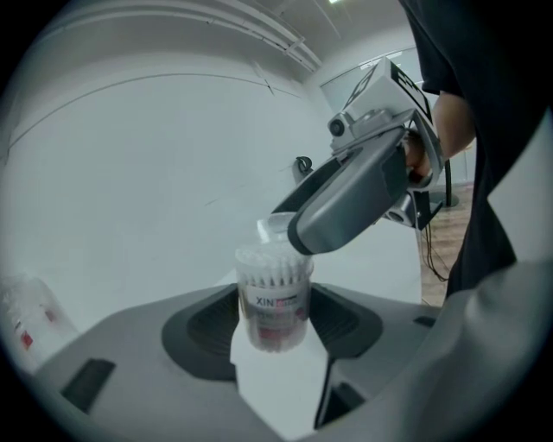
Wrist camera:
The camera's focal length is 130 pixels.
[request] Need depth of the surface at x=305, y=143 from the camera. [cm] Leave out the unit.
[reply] 154.4
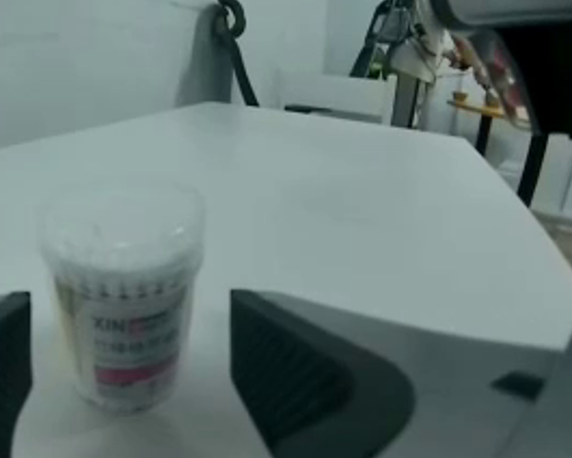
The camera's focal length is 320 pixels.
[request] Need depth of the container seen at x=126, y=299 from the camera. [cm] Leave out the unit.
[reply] 8.6
